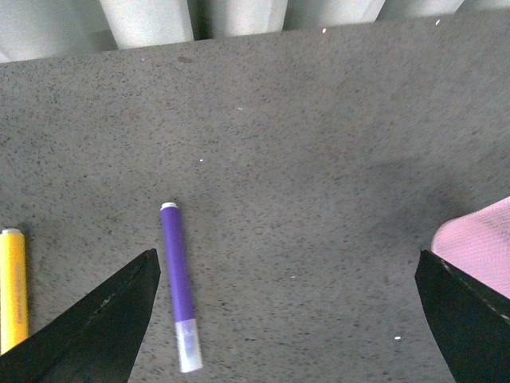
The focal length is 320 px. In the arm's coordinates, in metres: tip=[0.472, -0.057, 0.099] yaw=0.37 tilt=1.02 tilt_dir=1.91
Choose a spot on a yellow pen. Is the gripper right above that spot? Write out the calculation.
Yellow pen: at (13, 262)
Going straight down, the gripper lands at: (251, 323)
Error right in the image ≈ -0.183 m
Error up in the image ≈ 0.037 m
Image right, in the arm's axes = (cos(yaw), sin(yaw)) = (cos(0.37), sin(0.37)) = (0.932, 0.362)
Image up, in the arm's axes = (-sin(yaw), cos(yaw)) = (-0.362, 0.932)
Move = error right × image right + error up × image up = -0.183 × (0.932, 0.362) + 0.037 × (-0.362, 0.932) = (-0.184, -0.032) m
Goal = tip + move = (0.472, -0.057) + (-0.184, -0.032) = (0.288, -0.089) m
Length of the move = √((-0.184)² + (-0.032)²) = 0.187 m
Lined up (within 0.02 m)? 0.187 ≥ 0.02, so no
